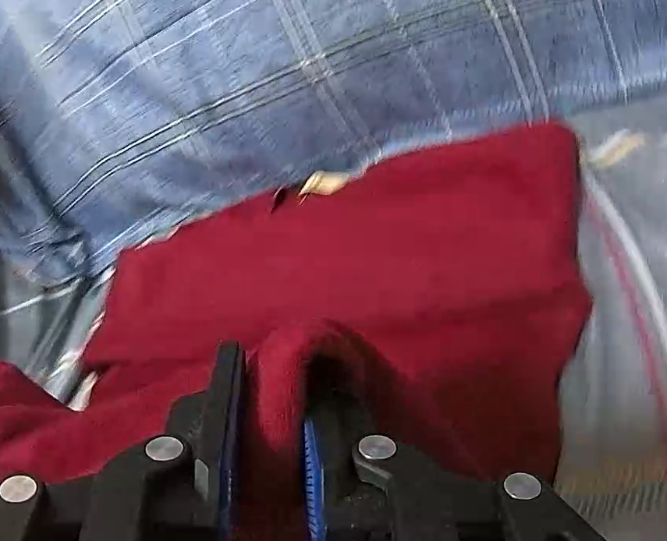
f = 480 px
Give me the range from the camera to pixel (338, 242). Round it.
12 inches from the camera.
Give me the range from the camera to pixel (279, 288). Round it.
12 inches from the camera.
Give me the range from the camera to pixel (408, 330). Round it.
9 inches from the camera.
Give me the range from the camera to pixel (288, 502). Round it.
3 inches from the camera.
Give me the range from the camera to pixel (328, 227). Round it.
12 inches from the camera.
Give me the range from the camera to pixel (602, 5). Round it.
10 inches from the camera.
